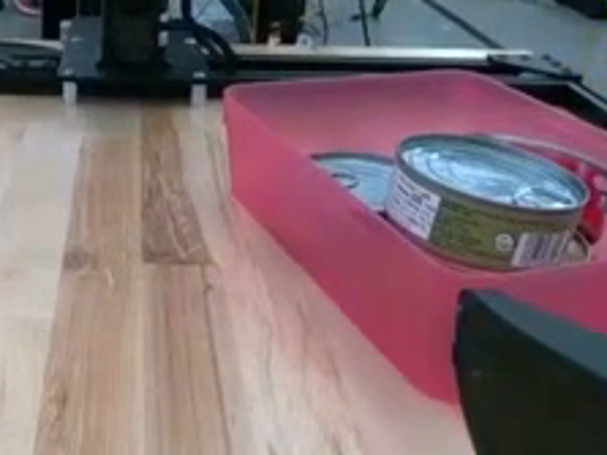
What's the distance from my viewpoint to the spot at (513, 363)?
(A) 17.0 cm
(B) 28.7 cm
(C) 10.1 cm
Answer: (C) 10.1 cm
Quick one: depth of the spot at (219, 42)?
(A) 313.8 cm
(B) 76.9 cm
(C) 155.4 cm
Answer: (B) 76.9 cm
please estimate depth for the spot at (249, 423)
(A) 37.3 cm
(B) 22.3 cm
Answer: (A) 37.3 cm
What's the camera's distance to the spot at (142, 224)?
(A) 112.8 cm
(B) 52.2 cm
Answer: (B) 52.2 cm
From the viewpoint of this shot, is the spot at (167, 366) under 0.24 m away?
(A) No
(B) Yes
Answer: (A) No
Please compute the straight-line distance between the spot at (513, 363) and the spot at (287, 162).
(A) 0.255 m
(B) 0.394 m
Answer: (B) 0.394 m
